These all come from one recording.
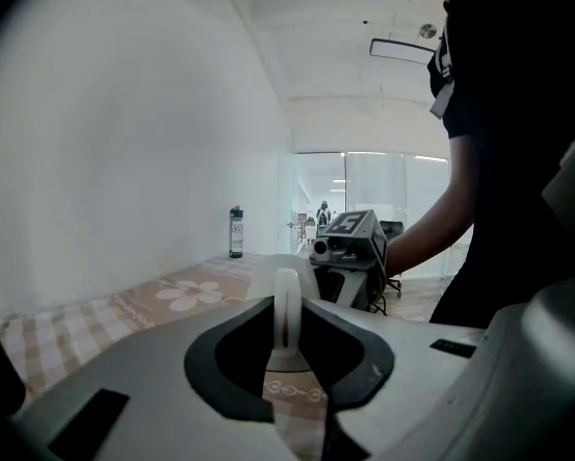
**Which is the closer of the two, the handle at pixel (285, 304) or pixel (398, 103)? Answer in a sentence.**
Looking at the handle at pixel (285, 304) and pixel (398, 103), what sits nearer the lens is the handle at pixel (285, 304).

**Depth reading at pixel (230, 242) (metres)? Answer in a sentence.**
The scene depth at pixel (230, 242) is 0.76 metres.

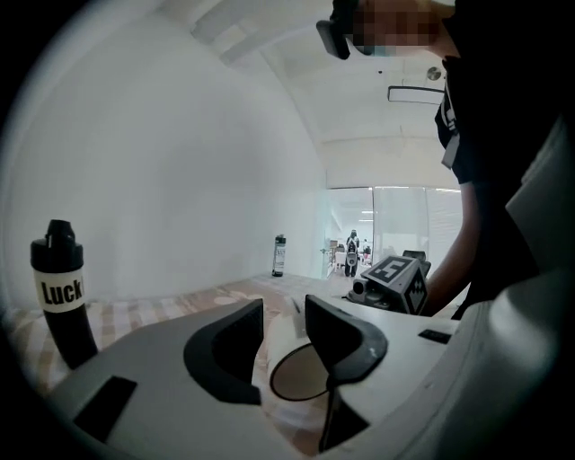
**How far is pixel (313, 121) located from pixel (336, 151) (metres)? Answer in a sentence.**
The segment joining pixel (313, 121) and pixel (336, 151) has a length of 0.83 metres.

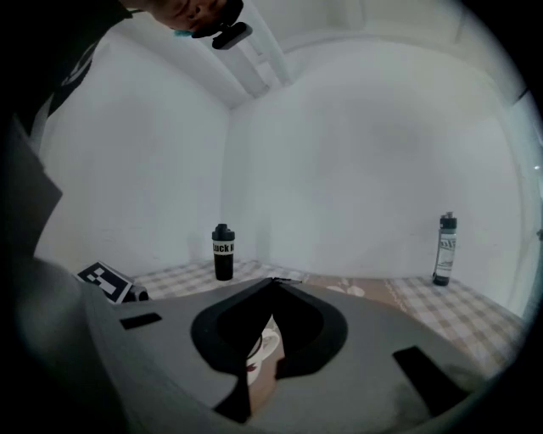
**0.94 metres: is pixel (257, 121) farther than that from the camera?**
No.

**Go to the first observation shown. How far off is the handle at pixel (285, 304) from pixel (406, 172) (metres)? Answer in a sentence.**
Taking depth into account, pixel (406, 172) and the handle at pixel (285, 304) are 3.40 metres apart.

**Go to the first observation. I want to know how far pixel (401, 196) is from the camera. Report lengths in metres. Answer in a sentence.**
The depth of pixel (401, 196) is 2.52 metres.

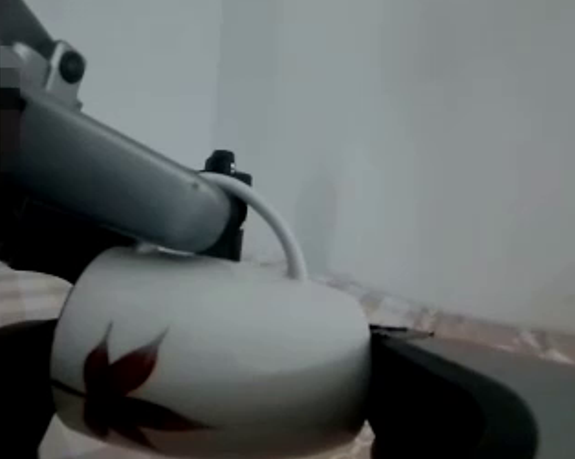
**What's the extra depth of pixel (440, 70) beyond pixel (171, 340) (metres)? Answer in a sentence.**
Along the optical axis, pixel (440, 70) is offset behind pixel (171, 340) by 0.35 metres.

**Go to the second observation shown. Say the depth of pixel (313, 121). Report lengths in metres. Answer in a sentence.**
The distance from the camera to pixel (313, 121) comes out to 2.08 metres.

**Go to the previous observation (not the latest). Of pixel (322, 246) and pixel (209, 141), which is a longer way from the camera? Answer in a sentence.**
Depth comparison of pixel (322, 246) and pixel (209, 141): the farther is pixel (209, 141).

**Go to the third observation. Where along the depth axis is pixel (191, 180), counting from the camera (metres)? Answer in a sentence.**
Seen from the camera, pixel (191, 180) lies at a depth of 0.58 metres.

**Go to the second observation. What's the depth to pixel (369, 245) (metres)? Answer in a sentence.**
From where the picture was taken, pixel (369, 245) is about 2.62 metres away.

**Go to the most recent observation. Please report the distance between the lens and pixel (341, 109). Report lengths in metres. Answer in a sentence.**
Pixel (341, 109) appears at a camera distance of 0.51 metres.

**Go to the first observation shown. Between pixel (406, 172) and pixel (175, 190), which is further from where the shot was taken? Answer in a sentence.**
Of pixel (175, 190) and pixel (406, 172), the one sitting further away is pixel (406, 172).

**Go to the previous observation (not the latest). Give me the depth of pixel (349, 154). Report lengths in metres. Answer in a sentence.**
The distance from the camera to pixel (349, 154) is 0.47 metres.

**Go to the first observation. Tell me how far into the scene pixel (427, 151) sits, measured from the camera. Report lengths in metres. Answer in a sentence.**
Seen from the camera, pixel (427, 151) lies at a depth of 2.17 metres.

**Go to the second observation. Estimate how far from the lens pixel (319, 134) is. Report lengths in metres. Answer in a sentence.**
The distance from the camera to pixel (319, 134) is 2.43 metres.

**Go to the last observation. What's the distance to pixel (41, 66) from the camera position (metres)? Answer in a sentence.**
Pixel (41, 66) lies at roughly 0.08 metres from the camera.

